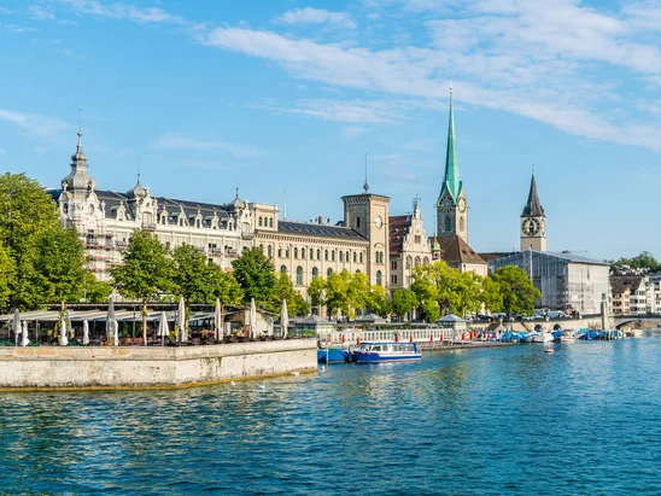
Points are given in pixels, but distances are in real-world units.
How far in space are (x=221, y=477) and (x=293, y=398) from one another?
80.6 ft

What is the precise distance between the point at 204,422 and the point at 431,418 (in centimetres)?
1344

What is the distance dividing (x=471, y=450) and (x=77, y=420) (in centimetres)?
2088

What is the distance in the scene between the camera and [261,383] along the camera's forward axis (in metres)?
77.0

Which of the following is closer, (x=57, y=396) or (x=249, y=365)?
(x=57, y=396)

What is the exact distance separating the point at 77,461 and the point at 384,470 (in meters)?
13.4

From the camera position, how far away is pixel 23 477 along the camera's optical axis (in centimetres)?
4299

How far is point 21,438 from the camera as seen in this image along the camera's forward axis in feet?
166

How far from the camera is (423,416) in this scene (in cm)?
6136

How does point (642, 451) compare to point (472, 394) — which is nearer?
point (642, 451)

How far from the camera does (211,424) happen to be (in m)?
55.5

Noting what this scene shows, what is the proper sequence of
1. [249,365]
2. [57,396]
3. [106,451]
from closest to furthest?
[106,451] < [57,396] < [249,365]

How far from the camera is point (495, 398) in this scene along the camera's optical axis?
71654 mm

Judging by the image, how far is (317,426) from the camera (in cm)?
5637

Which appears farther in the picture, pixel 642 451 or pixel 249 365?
pixel 249 365

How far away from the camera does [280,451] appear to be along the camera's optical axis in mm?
48858

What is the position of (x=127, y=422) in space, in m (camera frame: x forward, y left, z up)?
(55.29, 10.65, -9.16)

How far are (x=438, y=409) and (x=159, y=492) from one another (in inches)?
1082

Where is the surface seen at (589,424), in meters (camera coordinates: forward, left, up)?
(59.46, -14.52, -9.89)

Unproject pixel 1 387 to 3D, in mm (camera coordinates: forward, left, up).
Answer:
(67895, 21159, -9010)

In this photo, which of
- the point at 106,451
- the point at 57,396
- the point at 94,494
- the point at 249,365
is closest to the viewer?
the point at 94,494

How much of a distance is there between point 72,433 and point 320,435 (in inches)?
484

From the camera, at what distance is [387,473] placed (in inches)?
1755
